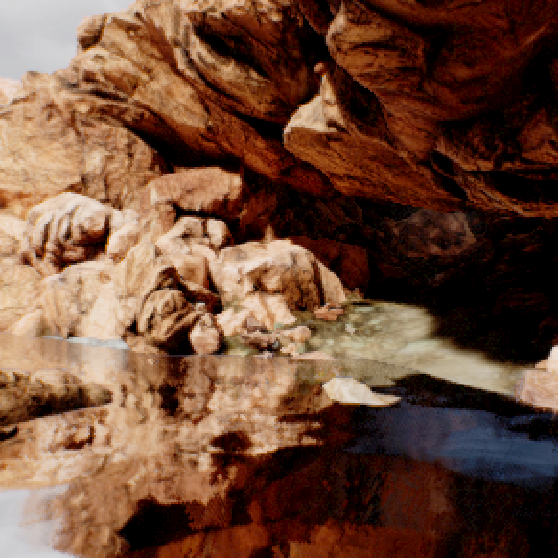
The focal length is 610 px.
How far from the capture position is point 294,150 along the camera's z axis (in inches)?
1952

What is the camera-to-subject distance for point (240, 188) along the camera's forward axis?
200 ft

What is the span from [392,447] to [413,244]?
54.8 m

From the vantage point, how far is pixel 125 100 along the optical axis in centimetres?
6315

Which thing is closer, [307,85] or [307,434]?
[307,434]

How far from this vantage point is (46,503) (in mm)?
17822

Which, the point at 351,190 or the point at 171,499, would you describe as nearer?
the point at 171,499

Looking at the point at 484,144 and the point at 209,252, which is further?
the point at 209,252

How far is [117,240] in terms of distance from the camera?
56.1m

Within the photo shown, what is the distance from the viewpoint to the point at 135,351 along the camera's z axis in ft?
154

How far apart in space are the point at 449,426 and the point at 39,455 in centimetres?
1658

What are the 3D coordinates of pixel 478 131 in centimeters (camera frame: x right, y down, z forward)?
(1078, -797, 3274)

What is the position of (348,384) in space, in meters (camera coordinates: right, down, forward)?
(3.58, 5.42, 31.47)

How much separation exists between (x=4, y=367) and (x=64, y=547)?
27.6 metres

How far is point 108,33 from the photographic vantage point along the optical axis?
201 ft

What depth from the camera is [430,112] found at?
3372cm

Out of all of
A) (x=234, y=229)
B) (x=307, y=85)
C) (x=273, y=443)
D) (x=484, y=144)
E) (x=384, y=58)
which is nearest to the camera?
(x=273, y=443)

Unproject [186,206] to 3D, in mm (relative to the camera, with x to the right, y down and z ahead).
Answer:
(-8452, -6738, 56993)

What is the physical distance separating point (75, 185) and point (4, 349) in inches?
998

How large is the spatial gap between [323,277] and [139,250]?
17.8 m

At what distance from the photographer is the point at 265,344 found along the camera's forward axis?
45910 millimetres

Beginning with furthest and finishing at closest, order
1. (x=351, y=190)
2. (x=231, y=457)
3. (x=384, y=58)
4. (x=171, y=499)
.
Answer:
(x=351, y=190), (x=384, y=58), (x=231, y=457), (x=171, y=499)

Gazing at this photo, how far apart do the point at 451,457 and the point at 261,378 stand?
1656 cm
